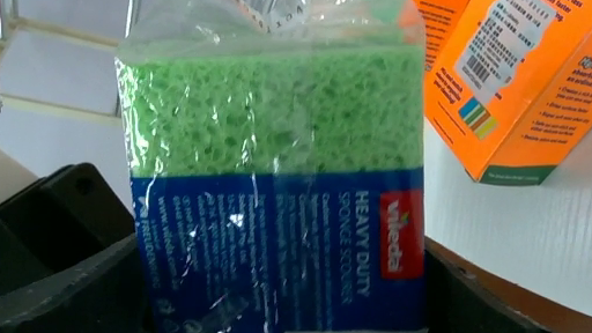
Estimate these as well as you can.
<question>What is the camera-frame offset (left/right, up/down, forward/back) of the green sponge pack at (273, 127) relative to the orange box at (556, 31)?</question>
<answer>Left: 11.4 centimetres, down: 5.0 centimetres, back: 8.7 centimetres.</answer>
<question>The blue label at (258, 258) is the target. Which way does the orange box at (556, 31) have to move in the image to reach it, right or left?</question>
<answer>Left.</answer>
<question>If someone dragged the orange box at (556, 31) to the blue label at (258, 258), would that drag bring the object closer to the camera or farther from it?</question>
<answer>Closer.</answer>
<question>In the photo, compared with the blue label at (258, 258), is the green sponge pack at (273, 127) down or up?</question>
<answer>Up.</answer>
